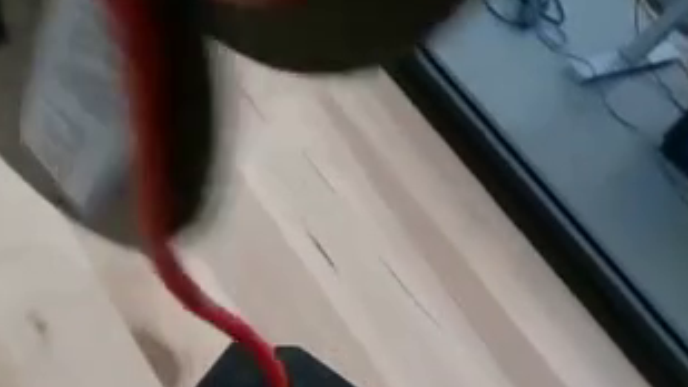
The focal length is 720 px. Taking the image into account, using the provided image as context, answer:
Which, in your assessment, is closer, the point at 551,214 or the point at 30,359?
the point at 30,359

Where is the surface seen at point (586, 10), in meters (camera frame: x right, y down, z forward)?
(0.837, -0.645, 2.826)

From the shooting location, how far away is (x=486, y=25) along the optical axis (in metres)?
2.375

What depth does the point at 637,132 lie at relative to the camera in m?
2.393

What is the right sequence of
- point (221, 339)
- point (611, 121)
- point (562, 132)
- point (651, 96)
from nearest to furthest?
point (221, 339)
point (562, 132)
point (611, 121)
point (651, 96)

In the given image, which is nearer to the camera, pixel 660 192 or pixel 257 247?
pixel 257 247

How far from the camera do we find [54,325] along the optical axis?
23.0cm

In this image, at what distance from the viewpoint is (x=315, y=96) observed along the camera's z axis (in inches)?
15.24

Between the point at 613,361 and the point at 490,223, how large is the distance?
8.7 cm

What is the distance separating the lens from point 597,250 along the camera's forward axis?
38.8 cm

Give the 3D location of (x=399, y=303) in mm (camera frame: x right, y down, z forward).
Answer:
(23, 48, 321)

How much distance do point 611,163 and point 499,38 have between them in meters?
0.497

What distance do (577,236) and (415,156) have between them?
0.089 metres

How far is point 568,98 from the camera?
2316 millimetres

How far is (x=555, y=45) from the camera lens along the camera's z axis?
2.509 metres

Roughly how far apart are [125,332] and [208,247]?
0.056 m

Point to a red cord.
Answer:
[248, 334]

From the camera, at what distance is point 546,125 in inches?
85.06
